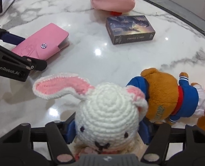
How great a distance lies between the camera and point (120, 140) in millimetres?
101

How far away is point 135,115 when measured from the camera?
0.104 metres

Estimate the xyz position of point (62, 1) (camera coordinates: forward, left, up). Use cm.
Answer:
(34.3, 10.9, 21.6)

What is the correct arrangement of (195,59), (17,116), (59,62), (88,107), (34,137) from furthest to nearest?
(195,59)
(59,62)
(17,116)
(88,107)
(34,137)

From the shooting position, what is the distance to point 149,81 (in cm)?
18.0

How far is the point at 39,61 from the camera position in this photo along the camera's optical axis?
0.214m

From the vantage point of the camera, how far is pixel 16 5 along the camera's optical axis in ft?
1.121

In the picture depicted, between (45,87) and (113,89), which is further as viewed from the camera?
(45,87)

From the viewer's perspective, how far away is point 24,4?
343 mm

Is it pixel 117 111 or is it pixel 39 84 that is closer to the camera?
pixel 117 111

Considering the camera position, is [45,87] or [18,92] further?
[18,92]

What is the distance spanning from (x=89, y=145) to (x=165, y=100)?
0.113 m

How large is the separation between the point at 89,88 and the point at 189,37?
0.314 meters

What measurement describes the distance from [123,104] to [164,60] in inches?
8.04

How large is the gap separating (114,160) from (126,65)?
0.706ft

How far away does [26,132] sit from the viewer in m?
0.077

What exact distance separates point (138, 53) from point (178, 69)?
0.086 m

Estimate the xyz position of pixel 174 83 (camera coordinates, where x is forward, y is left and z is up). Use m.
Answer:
(0.179, -0.096, -0.001)

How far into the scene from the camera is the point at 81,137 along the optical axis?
0.349ft

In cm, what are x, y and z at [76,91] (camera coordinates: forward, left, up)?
(11.8, 2.1, -0.7)

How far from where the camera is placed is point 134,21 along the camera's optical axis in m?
0.278

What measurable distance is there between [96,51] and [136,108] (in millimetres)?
184

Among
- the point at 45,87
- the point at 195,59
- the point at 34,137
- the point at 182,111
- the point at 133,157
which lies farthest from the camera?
the point at 195,59
